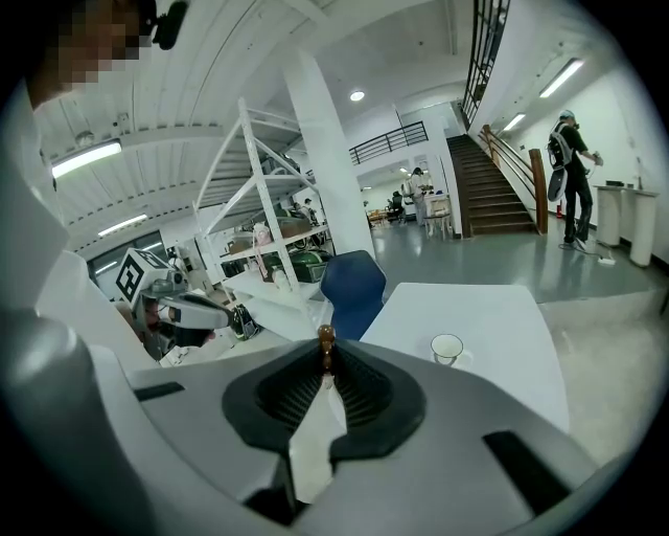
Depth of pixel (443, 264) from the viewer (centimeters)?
about 176.0 cm
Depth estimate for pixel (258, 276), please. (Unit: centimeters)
about 201.2 cm
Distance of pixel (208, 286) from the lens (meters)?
about 4.347 m
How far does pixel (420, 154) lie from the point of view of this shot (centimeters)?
about 466.6 cm
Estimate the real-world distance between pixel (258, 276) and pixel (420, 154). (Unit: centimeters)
about 649.8 cm
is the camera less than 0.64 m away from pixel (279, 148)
nope
